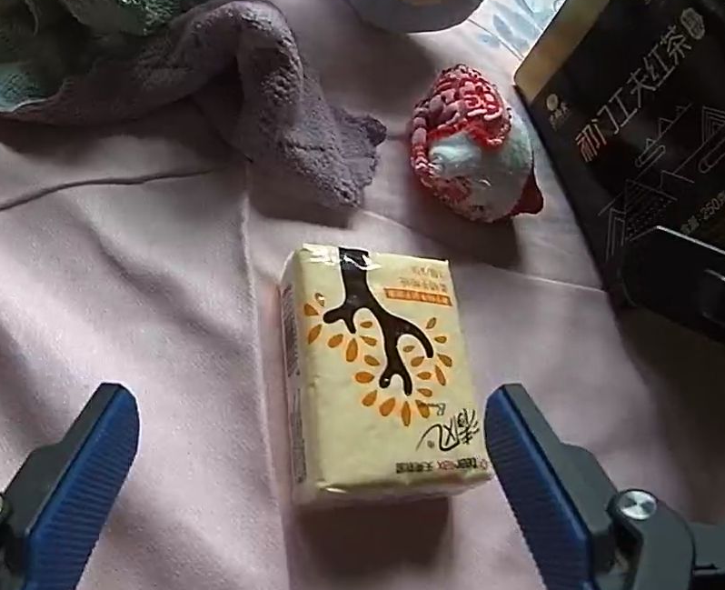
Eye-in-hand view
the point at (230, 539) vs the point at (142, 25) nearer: The point at (230, 539)
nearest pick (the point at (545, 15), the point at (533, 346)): The point at (533, 346)
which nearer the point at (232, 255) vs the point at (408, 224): The point at (232, 255)
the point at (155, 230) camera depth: 0.169m
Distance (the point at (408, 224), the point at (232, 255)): 0.071m
